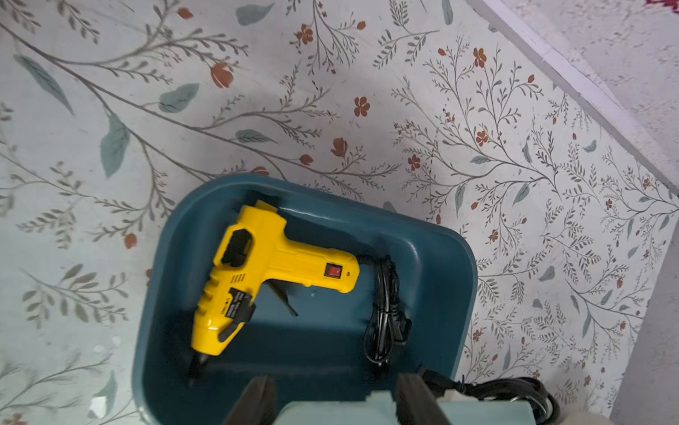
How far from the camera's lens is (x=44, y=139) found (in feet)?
0.635

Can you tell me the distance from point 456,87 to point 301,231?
202 millimetres

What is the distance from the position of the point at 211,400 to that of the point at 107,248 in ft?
0.406

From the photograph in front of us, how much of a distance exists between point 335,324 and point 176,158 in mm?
183

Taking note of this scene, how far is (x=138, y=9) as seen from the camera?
203 millimetres

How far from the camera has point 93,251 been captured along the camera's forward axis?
0.209 m

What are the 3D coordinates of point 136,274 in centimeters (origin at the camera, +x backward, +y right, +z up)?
(-21.8, -14.8, -4.3)

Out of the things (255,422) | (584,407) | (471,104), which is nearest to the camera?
(255,422)

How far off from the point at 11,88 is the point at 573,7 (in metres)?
0.471

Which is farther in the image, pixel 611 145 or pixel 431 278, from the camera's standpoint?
pixel 611 145

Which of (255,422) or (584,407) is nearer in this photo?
(255,422)

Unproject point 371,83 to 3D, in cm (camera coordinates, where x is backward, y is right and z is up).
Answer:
(-26.6, 2.8, 10.6)

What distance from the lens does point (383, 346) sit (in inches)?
10.58

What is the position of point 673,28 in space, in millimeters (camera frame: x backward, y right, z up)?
(-290, 322, 165)

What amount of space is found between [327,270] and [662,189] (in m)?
0.558

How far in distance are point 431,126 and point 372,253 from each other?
0.128m

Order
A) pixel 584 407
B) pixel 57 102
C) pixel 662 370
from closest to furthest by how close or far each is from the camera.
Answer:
pixel 57 102
pixel 584 407
pixel 662 370

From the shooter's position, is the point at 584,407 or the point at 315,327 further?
the point at 584,407

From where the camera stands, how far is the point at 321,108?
9.98 inches

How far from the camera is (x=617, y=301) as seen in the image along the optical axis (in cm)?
44.3

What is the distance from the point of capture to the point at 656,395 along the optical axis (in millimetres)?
497

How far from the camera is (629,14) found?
294mm

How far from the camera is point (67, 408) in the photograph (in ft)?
0.691
